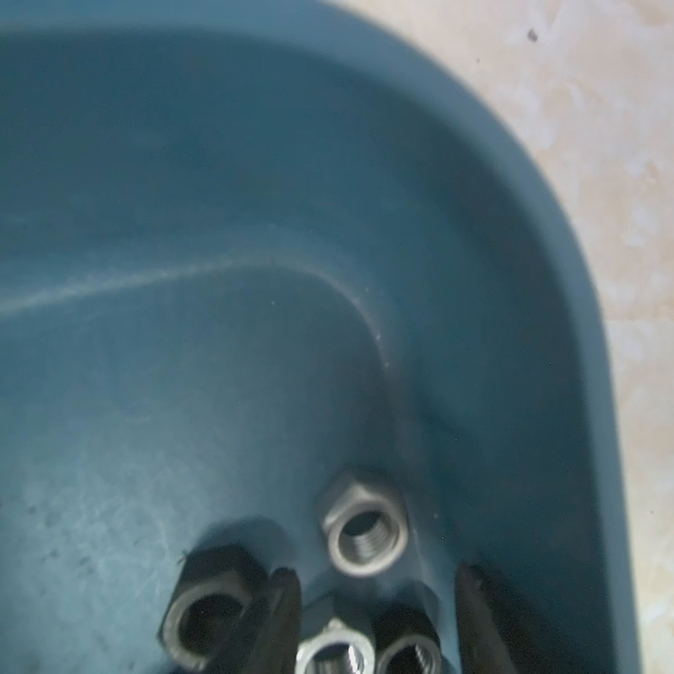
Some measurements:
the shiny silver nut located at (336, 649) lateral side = left
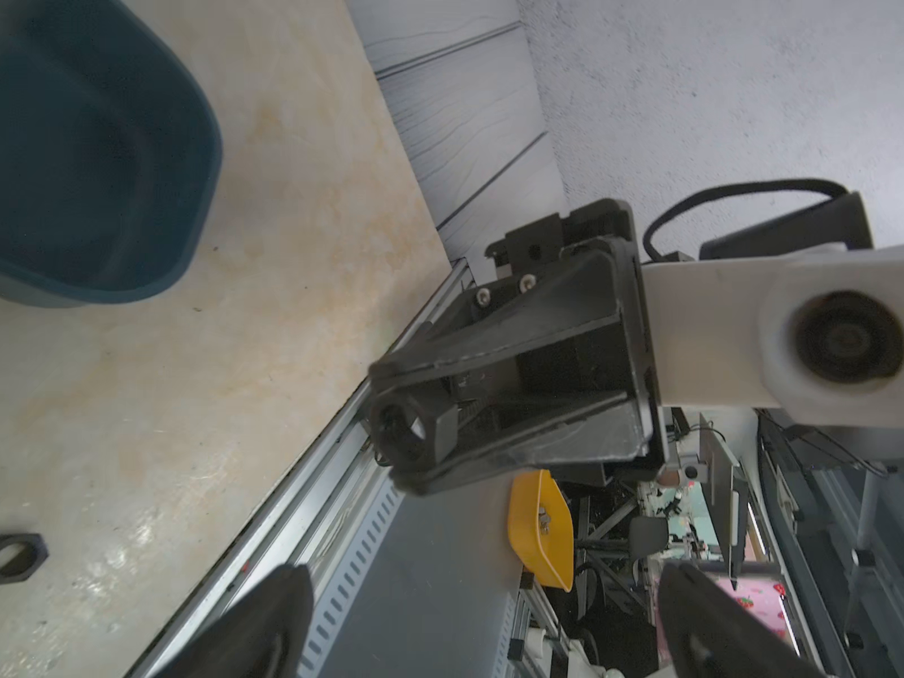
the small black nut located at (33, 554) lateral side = left
